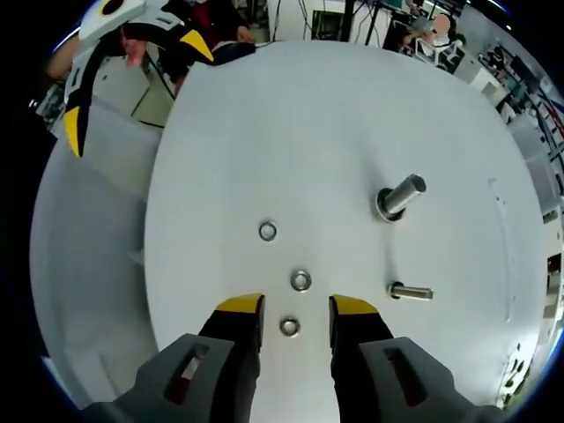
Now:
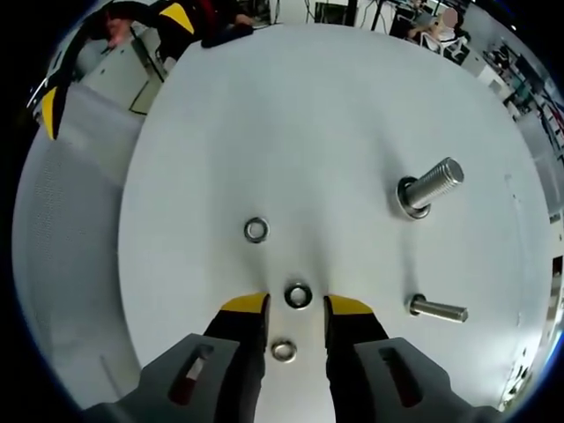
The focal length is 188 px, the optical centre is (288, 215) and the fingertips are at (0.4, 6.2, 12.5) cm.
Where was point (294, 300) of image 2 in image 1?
[298, 285]
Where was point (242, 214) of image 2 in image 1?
[254, 218]
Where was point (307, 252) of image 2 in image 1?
[307, 248]
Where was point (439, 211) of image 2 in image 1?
[416, 214]
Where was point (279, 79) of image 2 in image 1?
[281, 100]
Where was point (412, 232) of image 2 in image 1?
[391, 232]
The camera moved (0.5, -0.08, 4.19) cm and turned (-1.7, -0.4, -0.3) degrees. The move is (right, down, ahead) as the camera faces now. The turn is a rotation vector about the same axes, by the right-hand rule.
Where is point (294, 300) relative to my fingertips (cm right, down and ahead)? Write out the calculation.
In image 1: (298, 285)
Lens distortion: too large to triangulate
Depth by eye ~ 12.2 cm
Right of the camera ~ 0.4 cm
Down from the camera ~ 6.0 cm
Offset = (right, down, depth) - fingertips = (0.4, 6.0, 12.2) - (0.4, 6.2, 12.5) = (0.0, -0.2, -0.3) cm
Between the fingers? yes
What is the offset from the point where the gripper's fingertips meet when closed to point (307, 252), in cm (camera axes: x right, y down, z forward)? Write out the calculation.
In image 1: (307, 248)
Lens distortion: small
Corrected for the turn = (307, 248) rotated by (1.7, 0.4, 0.3) degrees = (308, 242)
Parallax in y = 242 - 252 = -10 px
Pixels from centre = 242 - 215 = 27 px
Depth = (focal length * move down - pixels from centre * move ahead) / parallax = (188 * (-0.08) - 27 * 4.19) / (-10) = (-15.04 - 113.13) / (-10) = -128.17 / (-10) = 12.8 cm
Right of the camera = (x - centre x) * depth / focal length = (307 - 288) * 12.8 / 188 = 1.3 cm
Down from the camera = (y - centre y) * depth / focal length = (252 - 215) * 12.8 / 188 = 2.5 cm
Offset = (right, down, depth) - fingertips = (1.3, 2.5, 12.8) - (0.4, 6.2, 12.5) = (0.9, -3.7, 0.3) cm
Between the fingers? no
